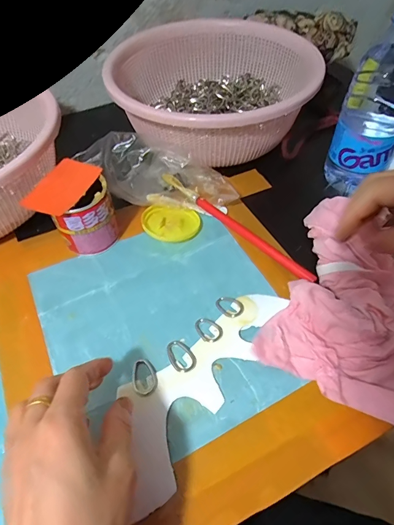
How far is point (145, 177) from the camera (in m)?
0.406
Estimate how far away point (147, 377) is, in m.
0.307
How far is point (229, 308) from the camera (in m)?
0.347
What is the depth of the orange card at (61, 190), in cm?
36.5
